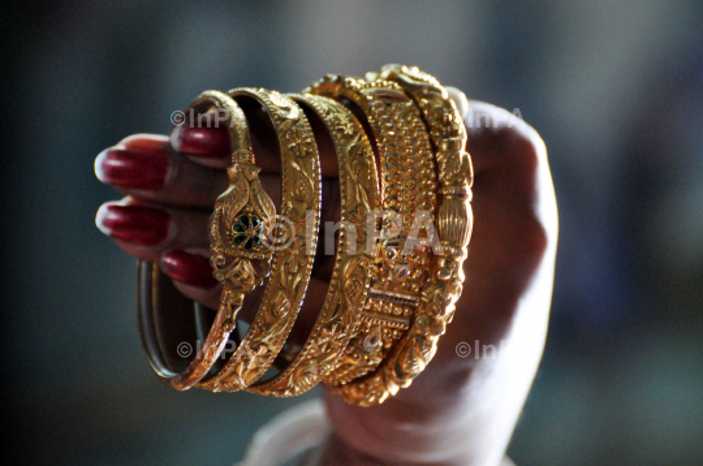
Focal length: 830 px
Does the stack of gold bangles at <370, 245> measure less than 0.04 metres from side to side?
No.
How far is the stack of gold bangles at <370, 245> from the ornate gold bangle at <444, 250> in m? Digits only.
0.016
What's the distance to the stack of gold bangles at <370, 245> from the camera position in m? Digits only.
0.164
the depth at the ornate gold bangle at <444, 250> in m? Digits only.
0.168
